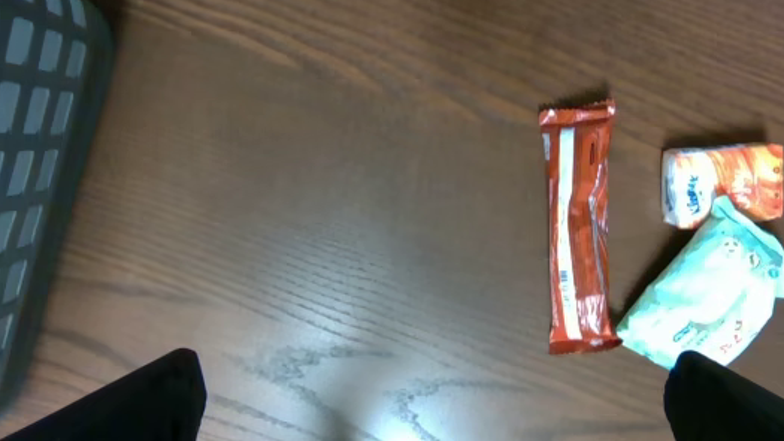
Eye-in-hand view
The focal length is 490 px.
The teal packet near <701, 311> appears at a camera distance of 32.7 cm.
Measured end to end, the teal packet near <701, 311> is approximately 11.6 cm.
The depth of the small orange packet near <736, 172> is 32.6 cm.
